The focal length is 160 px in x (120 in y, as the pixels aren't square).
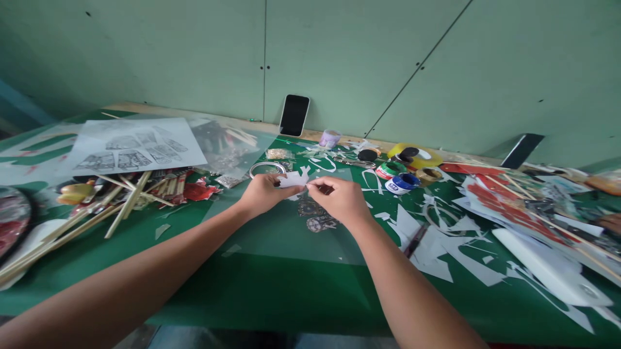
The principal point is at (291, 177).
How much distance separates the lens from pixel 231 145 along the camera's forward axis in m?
0.434

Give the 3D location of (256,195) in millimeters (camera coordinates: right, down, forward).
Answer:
(-55, 37, 244)

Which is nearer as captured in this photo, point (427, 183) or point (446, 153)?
point (427, 183)

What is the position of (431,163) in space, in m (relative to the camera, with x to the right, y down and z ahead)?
(0.431, -0.058, 0.486)

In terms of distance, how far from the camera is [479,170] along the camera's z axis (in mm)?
487

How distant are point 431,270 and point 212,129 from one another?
64.1 centimetres

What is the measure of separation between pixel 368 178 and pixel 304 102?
1.179 ft

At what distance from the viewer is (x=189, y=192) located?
308mm

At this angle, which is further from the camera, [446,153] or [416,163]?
[446,153]

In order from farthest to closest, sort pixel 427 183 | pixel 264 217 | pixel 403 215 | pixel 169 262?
pixel 427 183 → pixel 403 215 → pixel 264 217 → pixel 169 262

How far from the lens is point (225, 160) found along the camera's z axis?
1.242ft

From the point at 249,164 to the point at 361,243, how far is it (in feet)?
1.015

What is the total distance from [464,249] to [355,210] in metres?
0.289

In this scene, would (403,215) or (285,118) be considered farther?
(285,118)

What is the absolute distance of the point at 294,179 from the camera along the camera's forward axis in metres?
0.267

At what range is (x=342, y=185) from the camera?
0.772 feet

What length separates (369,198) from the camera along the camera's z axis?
373 mm

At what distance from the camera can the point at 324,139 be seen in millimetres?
489

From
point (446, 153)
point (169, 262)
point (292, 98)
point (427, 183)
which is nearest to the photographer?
point (169, 262)

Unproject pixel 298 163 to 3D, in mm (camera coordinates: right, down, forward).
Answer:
(16, -49, 425)

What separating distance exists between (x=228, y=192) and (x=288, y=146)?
10.02 inches

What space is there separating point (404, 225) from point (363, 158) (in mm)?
259

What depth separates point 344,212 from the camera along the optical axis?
23.2cm
